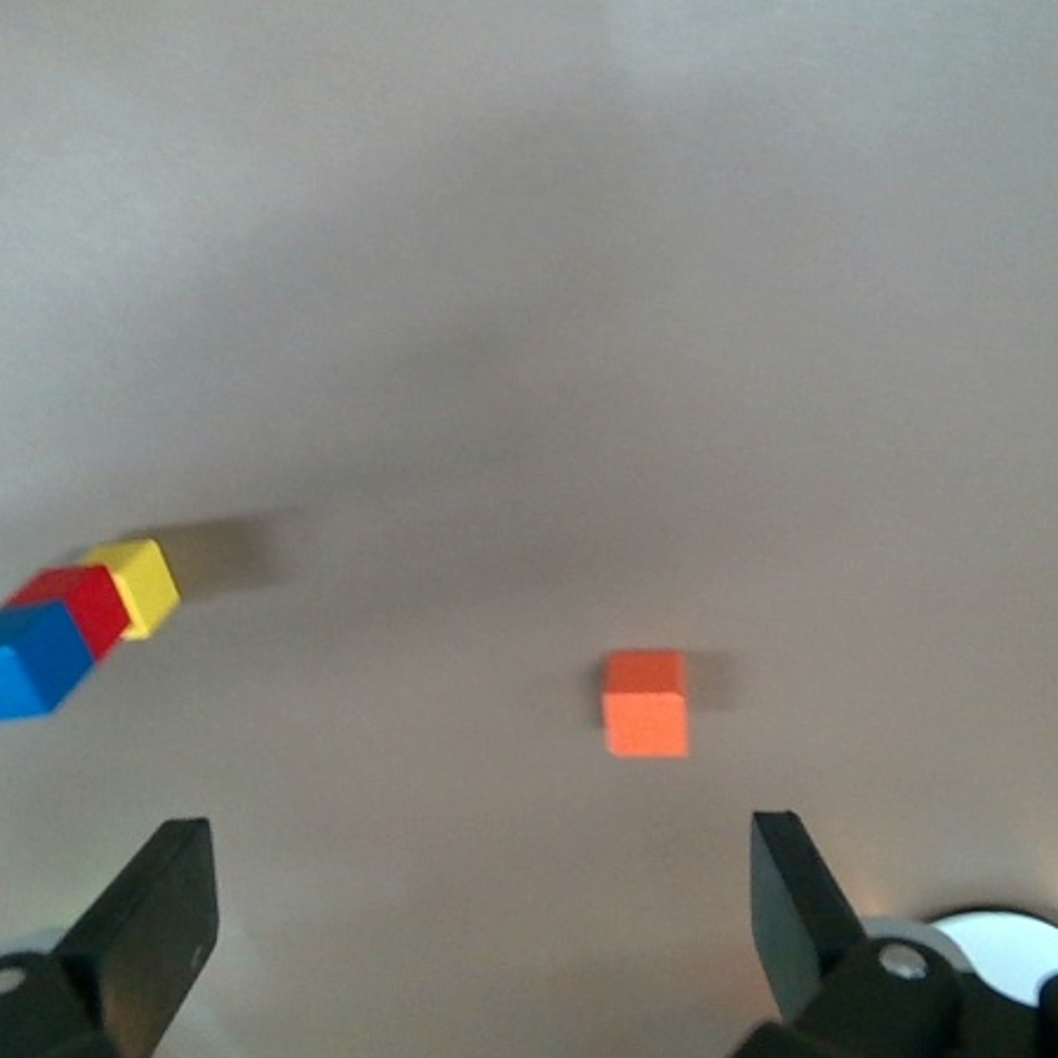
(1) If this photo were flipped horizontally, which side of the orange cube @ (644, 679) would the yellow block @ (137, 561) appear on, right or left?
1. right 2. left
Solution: 1.
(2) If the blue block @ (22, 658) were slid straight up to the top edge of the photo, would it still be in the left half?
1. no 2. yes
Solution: 2.
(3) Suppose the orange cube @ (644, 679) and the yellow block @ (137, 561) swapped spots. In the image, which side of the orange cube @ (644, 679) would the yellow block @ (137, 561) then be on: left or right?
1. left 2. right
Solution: 2.
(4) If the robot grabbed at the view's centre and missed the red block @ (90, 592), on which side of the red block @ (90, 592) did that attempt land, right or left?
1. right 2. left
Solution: 1.
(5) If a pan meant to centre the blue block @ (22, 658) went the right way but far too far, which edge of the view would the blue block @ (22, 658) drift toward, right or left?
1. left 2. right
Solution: 2.
